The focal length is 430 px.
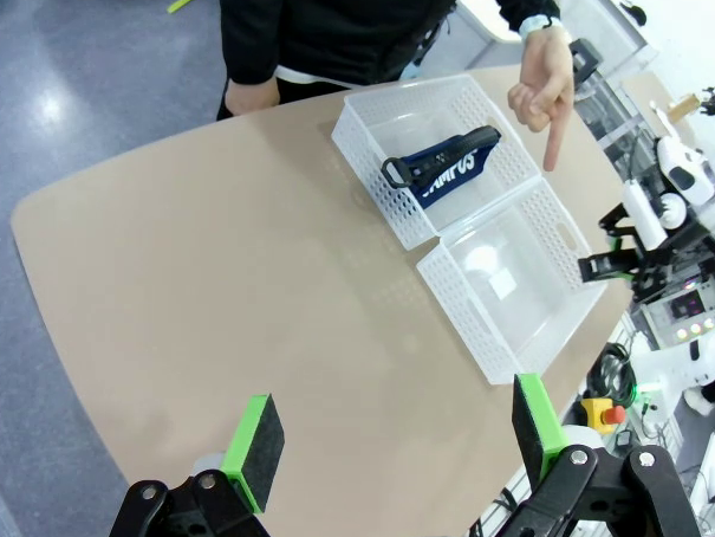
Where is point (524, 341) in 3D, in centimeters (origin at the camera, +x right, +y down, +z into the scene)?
(24.8, 10.8, 59.9)

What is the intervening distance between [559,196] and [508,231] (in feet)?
0.702

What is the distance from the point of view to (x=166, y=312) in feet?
1.316

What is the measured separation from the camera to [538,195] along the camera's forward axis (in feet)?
2.174

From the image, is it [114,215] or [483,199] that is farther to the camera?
[483,199]

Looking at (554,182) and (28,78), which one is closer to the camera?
(554,182)

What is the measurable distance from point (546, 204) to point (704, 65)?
356.5 centimetres

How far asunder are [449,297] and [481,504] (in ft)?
0.896

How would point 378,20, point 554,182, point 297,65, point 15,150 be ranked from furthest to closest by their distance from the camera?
point 15,150, point 554,182, point 297,65, point 378,20

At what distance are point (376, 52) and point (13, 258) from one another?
1277 millimetres

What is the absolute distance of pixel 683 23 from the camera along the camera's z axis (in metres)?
2.431

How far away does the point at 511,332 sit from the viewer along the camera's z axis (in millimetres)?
592

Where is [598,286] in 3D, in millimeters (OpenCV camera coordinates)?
(397, 29, 629)

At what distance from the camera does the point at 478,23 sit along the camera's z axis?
3.206ft

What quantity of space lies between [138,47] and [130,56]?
0.064 m

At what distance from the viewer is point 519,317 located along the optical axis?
612mm

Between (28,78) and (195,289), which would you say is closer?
(195,289)

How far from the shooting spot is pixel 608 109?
3.348m

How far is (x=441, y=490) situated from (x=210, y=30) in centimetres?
205.7

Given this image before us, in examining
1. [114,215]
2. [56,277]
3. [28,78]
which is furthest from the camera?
[28,78]

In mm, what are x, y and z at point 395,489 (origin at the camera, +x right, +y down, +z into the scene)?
(42, 247, 436)

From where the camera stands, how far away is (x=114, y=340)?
1.206 feet

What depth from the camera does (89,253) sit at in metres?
0.383
